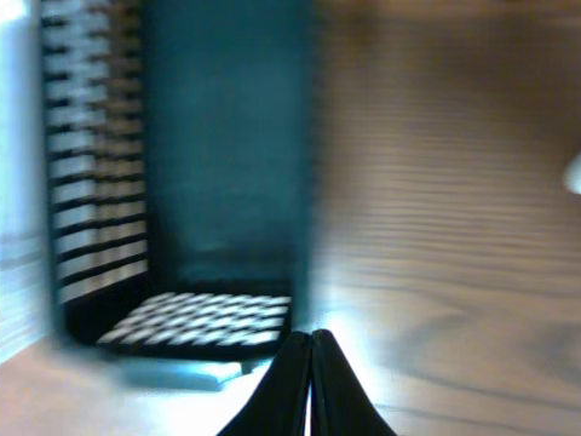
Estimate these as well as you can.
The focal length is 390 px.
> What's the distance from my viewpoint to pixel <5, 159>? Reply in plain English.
Roughly 27.5 centimeters from the viewpoint.
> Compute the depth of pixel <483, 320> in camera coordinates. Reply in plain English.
Roughly 24.4 centimeters from the viewpoint.
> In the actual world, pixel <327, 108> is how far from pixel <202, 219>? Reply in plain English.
My estimate is 10.8 centimeters.
